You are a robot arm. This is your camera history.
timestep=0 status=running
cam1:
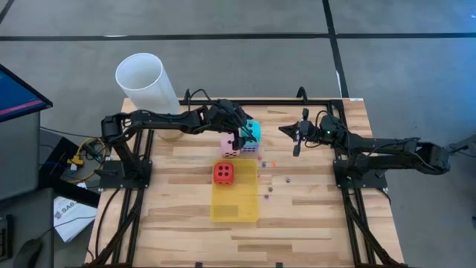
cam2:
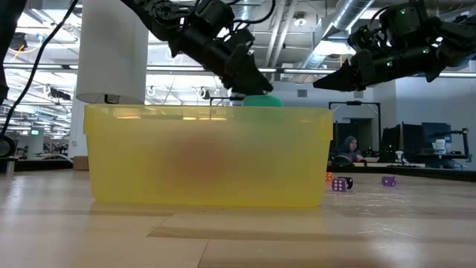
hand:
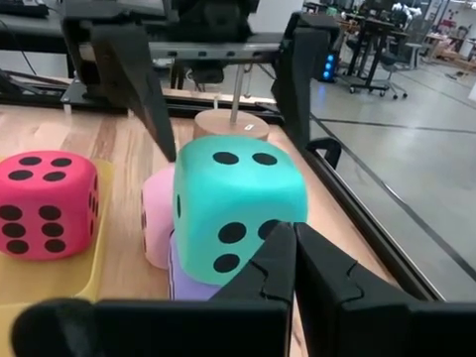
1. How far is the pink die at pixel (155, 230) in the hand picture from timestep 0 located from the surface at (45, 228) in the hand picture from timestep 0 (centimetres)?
9.5 centimeters
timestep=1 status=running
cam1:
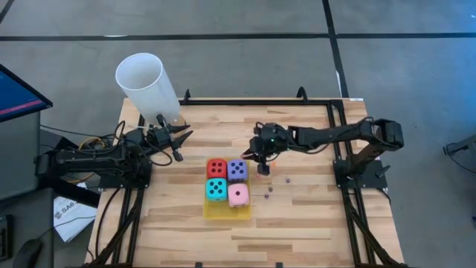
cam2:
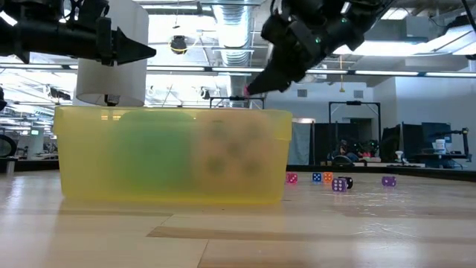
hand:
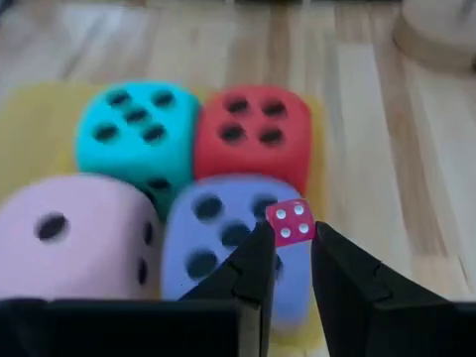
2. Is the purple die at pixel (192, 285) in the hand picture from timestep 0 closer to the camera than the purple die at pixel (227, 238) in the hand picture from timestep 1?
no
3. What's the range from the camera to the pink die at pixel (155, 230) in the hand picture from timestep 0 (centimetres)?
29.4 centimeters
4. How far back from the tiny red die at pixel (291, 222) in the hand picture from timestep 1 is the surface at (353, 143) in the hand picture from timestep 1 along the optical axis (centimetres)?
20.5 centimeters
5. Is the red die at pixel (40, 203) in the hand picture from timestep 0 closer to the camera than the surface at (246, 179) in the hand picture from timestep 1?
no
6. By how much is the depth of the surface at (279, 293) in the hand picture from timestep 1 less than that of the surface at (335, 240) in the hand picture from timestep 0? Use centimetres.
24.9 centimeters
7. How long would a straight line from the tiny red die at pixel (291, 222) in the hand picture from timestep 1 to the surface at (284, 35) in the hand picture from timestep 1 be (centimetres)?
36.6 centimeters
